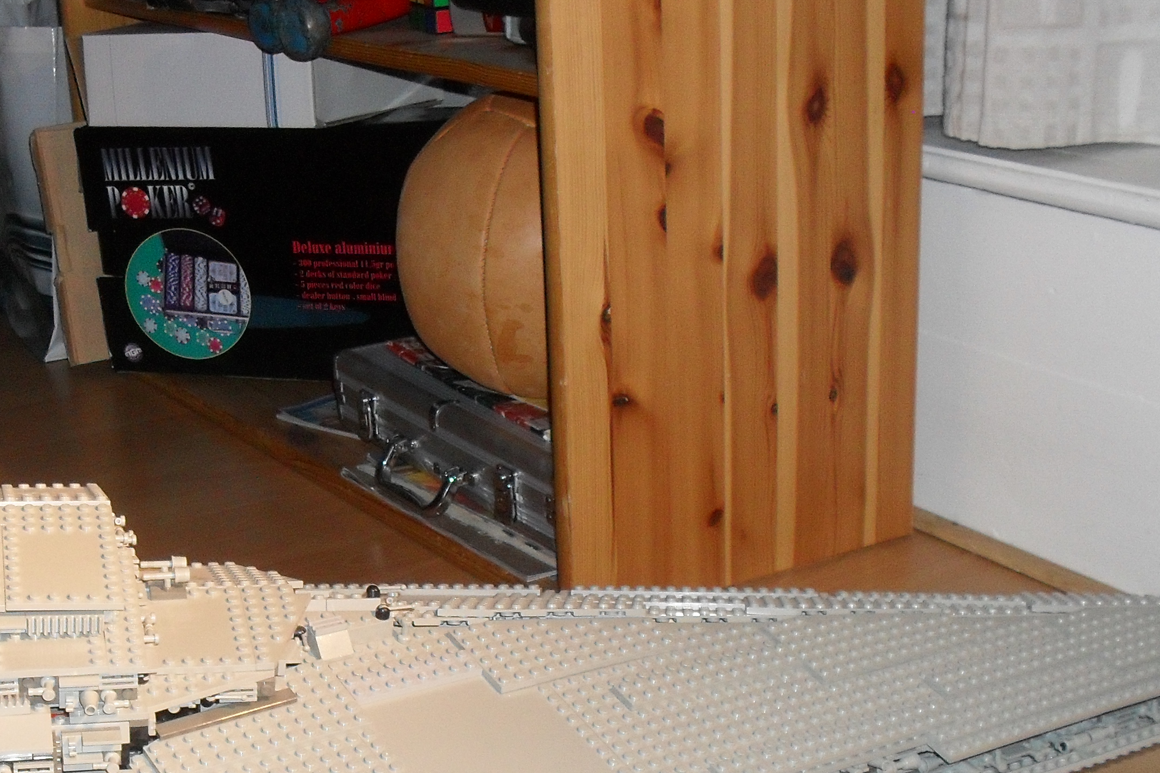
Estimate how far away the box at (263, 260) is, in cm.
198.5
